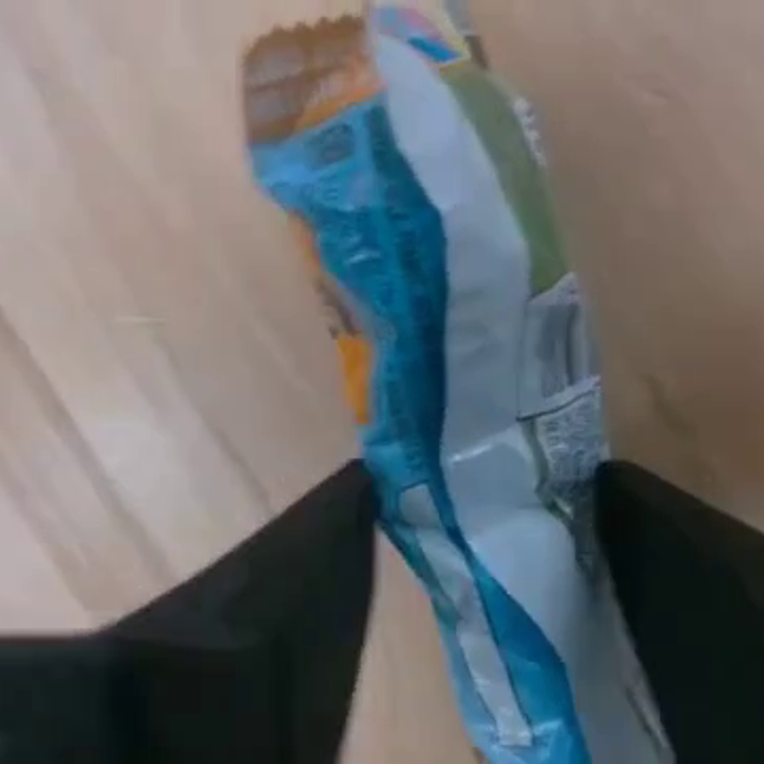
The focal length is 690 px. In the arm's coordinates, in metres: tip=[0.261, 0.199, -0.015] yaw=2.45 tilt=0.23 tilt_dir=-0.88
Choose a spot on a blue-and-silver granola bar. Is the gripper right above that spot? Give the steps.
Blue-and-silver granola bar: at (472, 404)
Where the gripper would land: (504, 496)
Gap right in the picture ≈ -0.002 m
Gap up in the picture ≈ 0.023 m
Picture right, in the arm's axes = (cos(yaw), sin(yaw)) = (cos(2.45), sin(2.45)) = (-0.770, 0.638)
Picture up, in the arm's axes = (-sin(yaw), cos(yaw)) = (-0.638, -0.770)
Move = gap right × picture right + gap up × picture up = -0.002 × (-0.770, 0.638) + 0.023 × (-0.638, -0.770) = (-0.013, -0.019) m
Target = tip + move = (0.261, 0.199) + (-0.013, -0.019) = (0.248, 0.180) m
Length of the move = √((-0.013)² + (-0.019)²) = 0.023 m
Lined up (within 0.02 m)? 0.023 ≥ 0.02, so no
